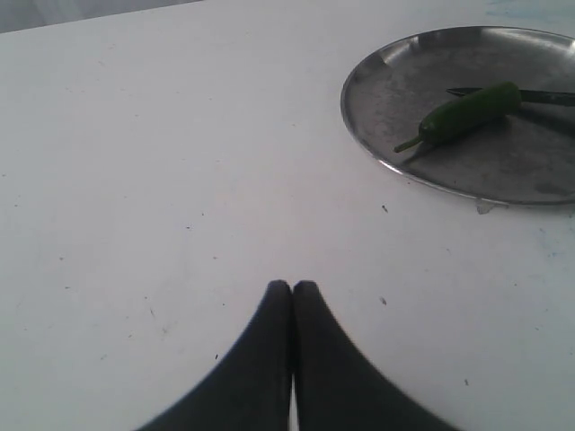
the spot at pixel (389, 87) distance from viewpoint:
41.8 centimetres.
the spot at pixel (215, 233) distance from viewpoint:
30.5 centimetres.
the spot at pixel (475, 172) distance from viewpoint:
32.6 centimetres.
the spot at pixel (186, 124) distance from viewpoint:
41.4 centimetres.
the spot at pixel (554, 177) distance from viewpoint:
31.5 centimetres.
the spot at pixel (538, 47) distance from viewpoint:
42.4 centimetres.
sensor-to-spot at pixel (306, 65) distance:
48.1 centimetres.
